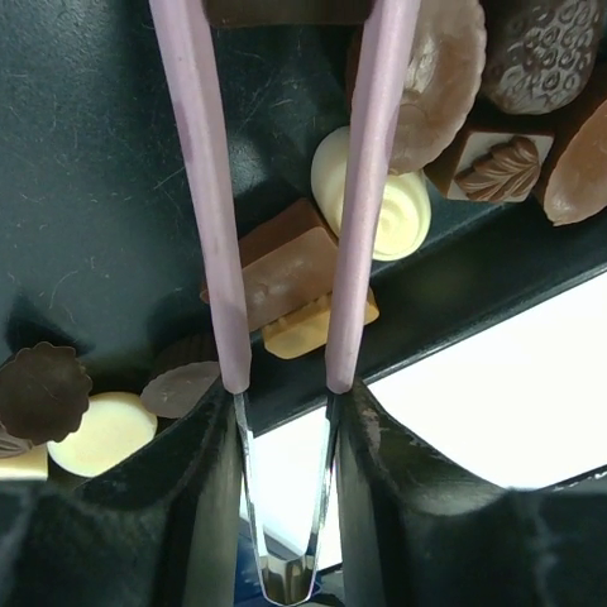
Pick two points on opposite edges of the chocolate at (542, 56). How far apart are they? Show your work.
True span: about 2.1 cm
Endpoints: (487, 56), (595, 57)
Span in the image = sqrt((595 - 487)^2 + (57 - 56)^2) = 108 px
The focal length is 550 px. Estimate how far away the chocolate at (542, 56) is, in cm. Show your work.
Distance = focal length * true span / span in the image = 550 * 2.1 / 108 = 10.7 cm
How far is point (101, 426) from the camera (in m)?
0.178
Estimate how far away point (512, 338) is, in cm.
19.8
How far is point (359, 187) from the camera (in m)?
0.093
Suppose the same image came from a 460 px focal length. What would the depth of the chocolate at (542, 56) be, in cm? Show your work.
Distance = focal length * true span / span in the image = 460 * 2.1 / 108 = 8.9 cm
